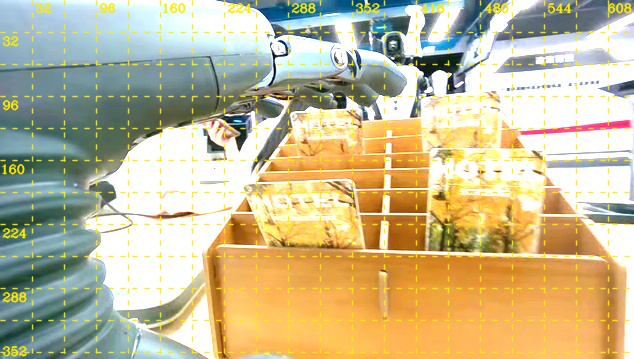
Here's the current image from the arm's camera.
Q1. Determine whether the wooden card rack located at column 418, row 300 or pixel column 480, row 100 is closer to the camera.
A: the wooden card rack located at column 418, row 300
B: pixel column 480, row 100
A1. A

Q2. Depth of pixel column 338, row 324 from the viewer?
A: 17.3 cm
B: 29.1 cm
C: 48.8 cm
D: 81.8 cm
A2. A

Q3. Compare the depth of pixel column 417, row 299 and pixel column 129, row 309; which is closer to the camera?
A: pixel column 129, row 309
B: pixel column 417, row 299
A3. B

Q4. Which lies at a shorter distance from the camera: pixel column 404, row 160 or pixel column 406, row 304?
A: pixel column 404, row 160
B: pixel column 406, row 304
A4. B

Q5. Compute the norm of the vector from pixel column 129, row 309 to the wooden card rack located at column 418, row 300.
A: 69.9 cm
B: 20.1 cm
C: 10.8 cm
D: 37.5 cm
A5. B

